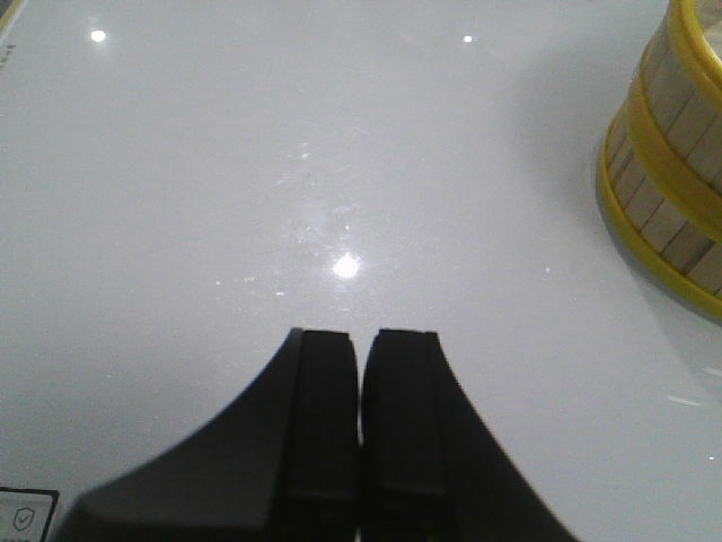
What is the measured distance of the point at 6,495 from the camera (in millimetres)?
273

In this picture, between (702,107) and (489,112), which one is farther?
(489,112)

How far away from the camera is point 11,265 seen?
346 mm

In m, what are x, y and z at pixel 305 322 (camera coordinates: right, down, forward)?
(-0.034, 0.045, 0.326)

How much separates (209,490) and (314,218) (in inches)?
12.05

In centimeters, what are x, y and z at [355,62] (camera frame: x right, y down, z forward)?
(-0.5, -14.9, 45.2)

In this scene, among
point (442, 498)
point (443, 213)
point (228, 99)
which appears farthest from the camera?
point (228, 99)

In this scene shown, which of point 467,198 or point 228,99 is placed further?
point 228,99

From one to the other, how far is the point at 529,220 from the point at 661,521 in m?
0.18

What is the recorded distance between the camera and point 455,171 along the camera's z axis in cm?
39.0

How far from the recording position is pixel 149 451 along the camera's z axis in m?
0.28

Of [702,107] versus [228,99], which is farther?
[228,99]

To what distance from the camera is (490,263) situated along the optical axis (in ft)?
1.14

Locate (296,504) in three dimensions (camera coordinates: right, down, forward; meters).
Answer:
(-0.008, 0.032, 0.069)

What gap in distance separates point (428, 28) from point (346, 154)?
159 millimetres

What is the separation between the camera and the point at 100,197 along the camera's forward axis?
14.81 inches

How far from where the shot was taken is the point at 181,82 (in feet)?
1.44

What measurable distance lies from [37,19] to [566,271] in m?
0.48

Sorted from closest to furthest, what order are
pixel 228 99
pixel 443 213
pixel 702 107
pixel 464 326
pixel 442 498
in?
pixel 442 498 → pixel 702 107 → pixel 464 326 → pixel 443 213 → pixel 228 99

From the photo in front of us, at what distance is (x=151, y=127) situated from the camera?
412 mm

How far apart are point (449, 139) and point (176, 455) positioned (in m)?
0.36

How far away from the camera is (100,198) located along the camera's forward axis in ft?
1.23

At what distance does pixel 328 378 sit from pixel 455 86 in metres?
0.38
